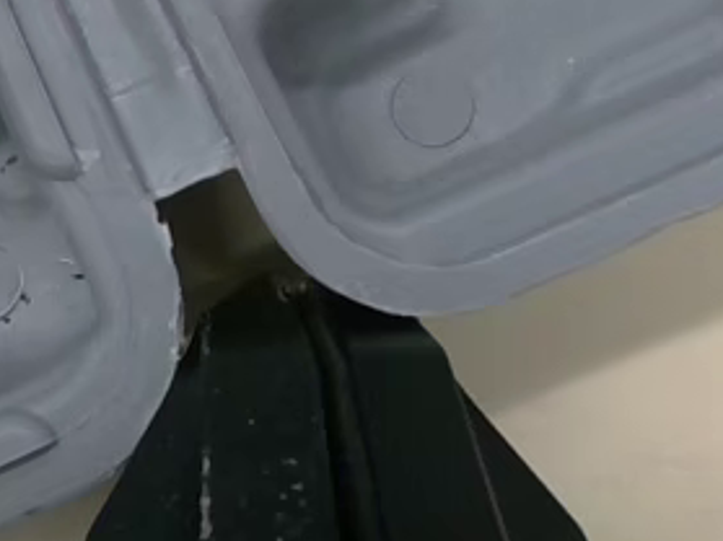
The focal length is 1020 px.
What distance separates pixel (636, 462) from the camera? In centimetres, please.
About 10.8 centimetres.
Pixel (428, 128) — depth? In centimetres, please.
The camera is 9.7 centimetres from pixel (428, 128).
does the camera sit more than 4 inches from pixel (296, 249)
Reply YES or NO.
NO
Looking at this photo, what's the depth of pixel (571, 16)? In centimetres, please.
It's about 10.1 centimetres away.
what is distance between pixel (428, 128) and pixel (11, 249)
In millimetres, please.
I get 41 millimetres.
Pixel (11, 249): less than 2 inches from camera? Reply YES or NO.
NO
